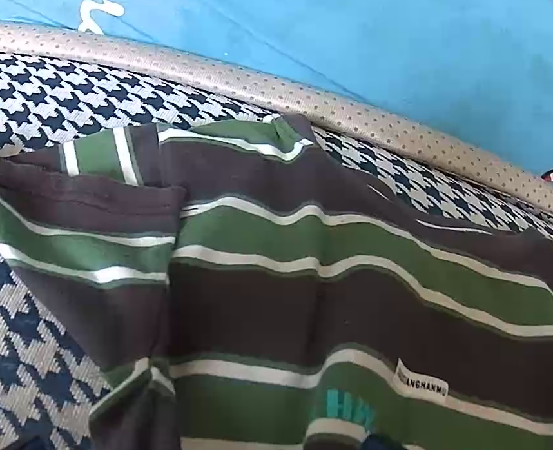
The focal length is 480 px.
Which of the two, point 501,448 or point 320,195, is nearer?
point 501,448

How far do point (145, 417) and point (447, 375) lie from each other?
0.146 metres

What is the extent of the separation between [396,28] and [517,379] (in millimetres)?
259

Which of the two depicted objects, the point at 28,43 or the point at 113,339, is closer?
the point at 113,339

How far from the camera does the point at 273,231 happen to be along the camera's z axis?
237 millimetres

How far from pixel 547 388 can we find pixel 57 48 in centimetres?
39.4

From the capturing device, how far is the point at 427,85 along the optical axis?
36.1 cm

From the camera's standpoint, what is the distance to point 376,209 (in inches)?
10.75

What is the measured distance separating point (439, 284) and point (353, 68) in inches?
7.48

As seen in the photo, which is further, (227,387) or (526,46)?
(526,46)

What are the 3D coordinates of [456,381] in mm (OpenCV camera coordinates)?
(90, 72, 214)

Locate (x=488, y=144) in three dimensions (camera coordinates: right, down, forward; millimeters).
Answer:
(180, -75, 378)

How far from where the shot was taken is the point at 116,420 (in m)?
0.148

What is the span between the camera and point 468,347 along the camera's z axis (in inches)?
9.03

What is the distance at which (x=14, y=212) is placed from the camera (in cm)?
20.4

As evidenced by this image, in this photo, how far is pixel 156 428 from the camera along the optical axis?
0.141 meters

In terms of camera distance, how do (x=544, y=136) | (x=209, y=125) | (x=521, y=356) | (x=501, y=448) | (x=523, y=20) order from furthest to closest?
(x=544, y=136) → (x=523, y=20) → (x=209, y=125) → (x=521, y=356) → (x=501, y=448)

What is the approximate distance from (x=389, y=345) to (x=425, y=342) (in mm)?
21

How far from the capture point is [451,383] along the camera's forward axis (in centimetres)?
21.3

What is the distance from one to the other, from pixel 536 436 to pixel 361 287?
4.93 inches

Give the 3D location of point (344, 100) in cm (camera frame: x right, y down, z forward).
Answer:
(5.3, -9.6, 35.9)

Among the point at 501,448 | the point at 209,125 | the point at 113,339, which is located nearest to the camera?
the point at 113,339

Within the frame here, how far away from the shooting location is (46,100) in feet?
0.934
